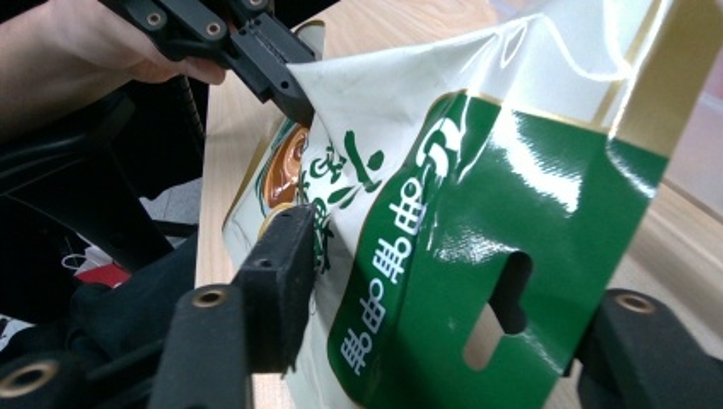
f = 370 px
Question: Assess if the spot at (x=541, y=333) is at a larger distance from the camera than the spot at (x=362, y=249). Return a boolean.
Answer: false

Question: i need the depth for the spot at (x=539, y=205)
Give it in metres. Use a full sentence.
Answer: The range from the camera to the spot at (x=539, y=205) is 0.063m.

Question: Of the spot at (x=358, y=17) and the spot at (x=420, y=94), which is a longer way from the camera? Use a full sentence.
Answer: Out of the spot at (x=358, y=17) and the spot at (x=420, y=94), the one further from the camera is the spot at (x=358, y=17).

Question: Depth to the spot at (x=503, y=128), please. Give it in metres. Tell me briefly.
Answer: From the lens, the spot at (x=503, y=128) is about 0.068m away.

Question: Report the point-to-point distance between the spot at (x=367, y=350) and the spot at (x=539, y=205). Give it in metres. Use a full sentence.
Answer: The 3D distance between the spot at (x=367, y=350) and the spot at (x=539, y=205) comes to 0.050m.

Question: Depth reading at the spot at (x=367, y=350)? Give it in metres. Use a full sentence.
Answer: From the viewpoint of this photo, the spot at (x=367, y=350) is 0.086m away.

